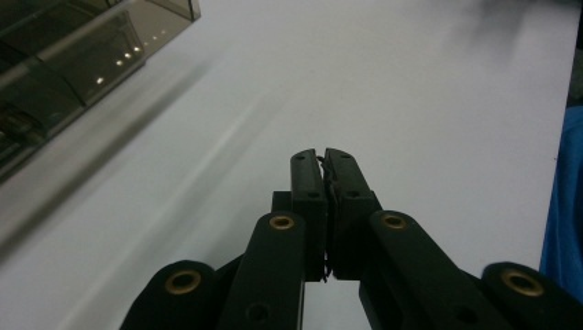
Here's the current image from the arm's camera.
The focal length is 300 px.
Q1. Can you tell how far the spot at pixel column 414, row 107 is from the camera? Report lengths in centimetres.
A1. about 23.1 cm

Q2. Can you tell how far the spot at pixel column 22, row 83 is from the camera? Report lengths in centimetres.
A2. about 10.1 cm

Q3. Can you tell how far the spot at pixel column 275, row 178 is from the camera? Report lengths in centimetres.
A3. about 19.2 cm

